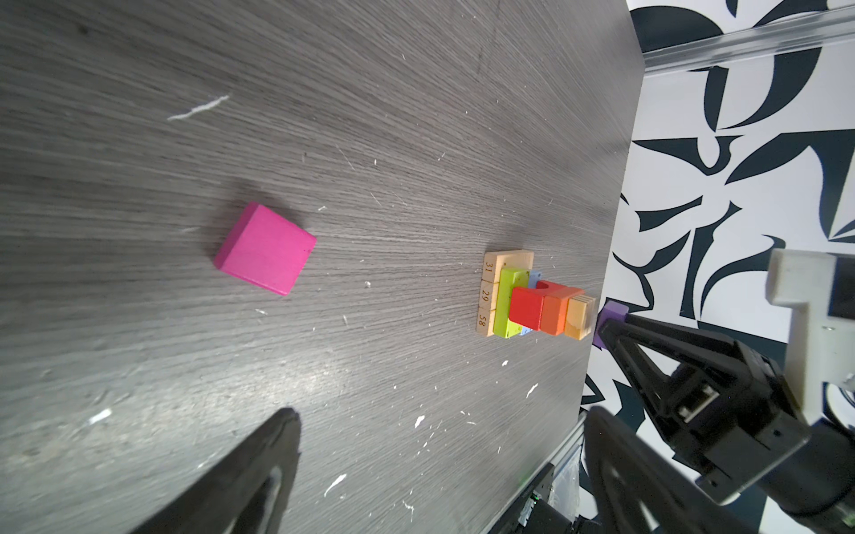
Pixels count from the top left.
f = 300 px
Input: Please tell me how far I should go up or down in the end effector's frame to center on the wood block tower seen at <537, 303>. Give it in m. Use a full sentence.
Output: The gripper's vertical error to the wood block tower seen at <537, 303>, expressed in its own frame, is 0.060m down.
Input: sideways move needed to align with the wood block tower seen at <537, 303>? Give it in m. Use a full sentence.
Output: I need to move sideways to line up with the wood block tower seen at <537, 303>, and the move is 0.086m right.
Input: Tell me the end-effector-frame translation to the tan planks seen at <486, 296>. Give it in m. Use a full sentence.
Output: Measured from the fingertips in the end effector's frame, the tan planks seen at <486, 296> lie 0.048m right, 0.070m down and 0.172m forward.
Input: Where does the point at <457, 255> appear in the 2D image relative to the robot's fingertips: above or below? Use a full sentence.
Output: The point at <457, 255> appears above the robot's fingertips in the 2D image.
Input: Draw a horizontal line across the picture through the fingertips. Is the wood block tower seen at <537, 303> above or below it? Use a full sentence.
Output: The wood block tower seen at <537, 303> appears above the fingertips in the picture.
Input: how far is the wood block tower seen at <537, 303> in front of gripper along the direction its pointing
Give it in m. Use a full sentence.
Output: The along-axis distance from the fingertips to the wood block tower seen at <537, 303> works out to 0.147m.
